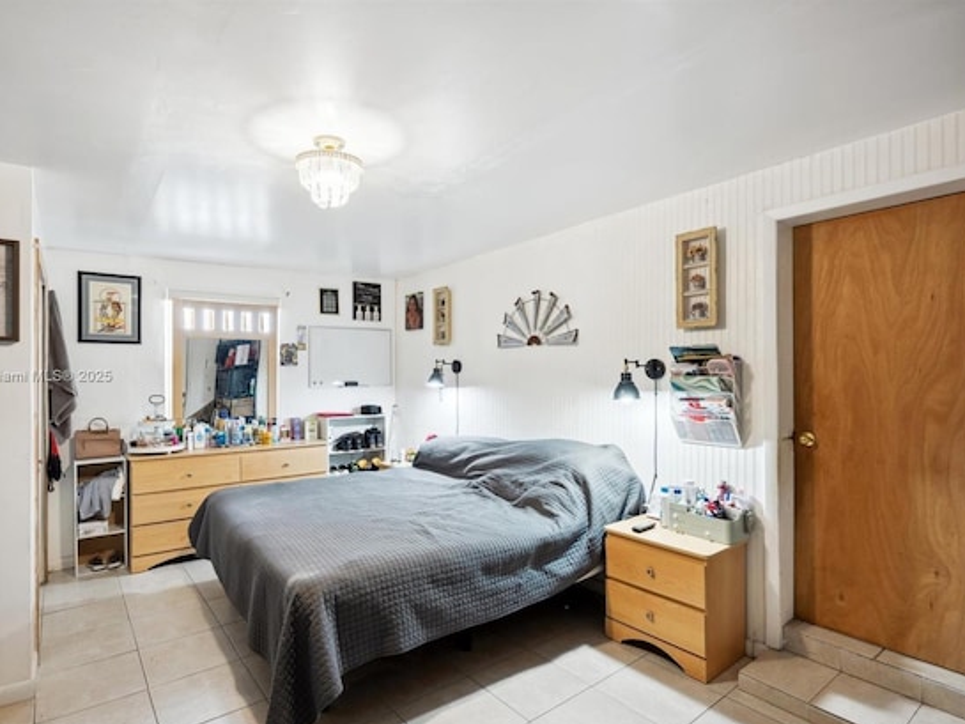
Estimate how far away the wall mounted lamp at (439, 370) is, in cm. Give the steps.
Endpoints: (429, 374), (460, 373)
Real span: about 26.4 cm
Span in pixels = sqrt((460 - 429)^2 + (374 - 373)^2) = 31 px
Focal length: about 530 px
Depth = focal length * real span / span in pixels = 530 * 26.4 / 31 = 451.4 cm
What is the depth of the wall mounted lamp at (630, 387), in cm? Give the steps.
Endpoints: (613, 399), (665, 363)
Real span: about 35.2 cm
Span in pixels = sqrt((665 - 613)^2 + (399 - 363)^2) = 63 px
Depth = focal length * real span / span in pixels = 530 * 35.2 / 63 = 296.1 cm
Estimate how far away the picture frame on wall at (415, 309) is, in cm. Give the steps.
Endpoints: (413, 292), (413, 331)
Real span: about 37.6 cm
Span in pixels = 331 - 292 = 39 px
Depth = focal length * real span / span in pixels = 530 * 37.6 / 39 = 511.0 cm
